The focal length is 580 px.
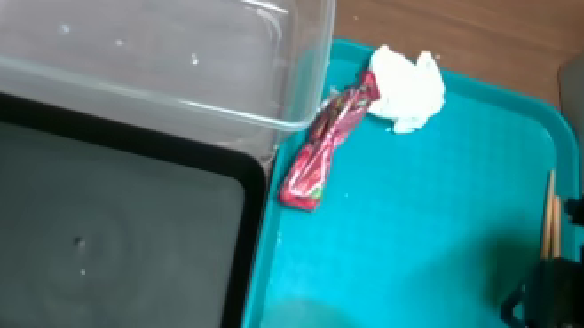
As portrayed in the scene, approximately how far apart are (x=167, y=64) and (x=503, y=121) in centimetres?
34.4

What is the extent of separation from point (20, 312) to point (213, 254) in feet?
0.499

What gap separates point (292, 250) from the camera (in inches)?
19.61

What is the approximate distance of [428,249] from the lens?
0.533 m

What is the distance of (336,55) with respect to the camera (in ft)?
1.861

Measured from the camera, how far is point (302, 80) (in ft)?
1.555

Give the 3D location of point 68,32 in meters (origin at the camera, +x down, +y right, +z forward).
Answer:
(-0.117, -0.200, 0.502)

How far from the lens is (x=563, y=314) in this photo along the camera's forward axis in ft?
1.388

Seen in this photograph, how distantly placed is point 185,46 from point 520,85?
360 mm

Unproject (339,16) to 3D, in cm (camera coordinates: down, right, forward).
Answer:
(-15.3, 4.9, 59.3)

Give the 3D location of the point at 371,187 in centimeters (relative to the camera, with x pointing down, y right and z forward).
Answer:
(2.1, 7.3, 53.7)

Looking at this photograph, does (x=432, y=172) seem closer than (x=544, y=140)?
Yes

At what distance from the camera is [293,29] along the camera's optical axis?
0.556 m

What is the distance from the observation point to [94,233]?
45.7 centimetres

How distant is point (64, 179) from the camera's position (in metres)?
0.463

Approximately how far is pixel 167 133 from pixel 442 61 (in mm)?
308

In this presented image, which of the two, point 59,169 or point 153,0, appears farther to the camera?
point 153,0

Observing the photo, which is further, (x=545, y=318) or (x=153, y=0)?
(x=153, y=0)

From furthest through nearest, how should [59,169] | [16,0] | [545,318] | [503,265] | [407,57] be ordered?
[407,57] > [503,265] > [16,0] > [59,169] > [545,318]

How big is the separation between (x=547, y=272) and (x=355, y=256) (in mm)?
153

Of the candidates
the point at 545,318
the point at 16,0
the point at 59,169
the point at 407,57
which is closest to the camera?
the point at 545,318

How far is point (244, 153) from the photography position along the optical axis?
474mm

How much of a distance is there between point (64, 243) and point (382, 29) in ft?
1.227
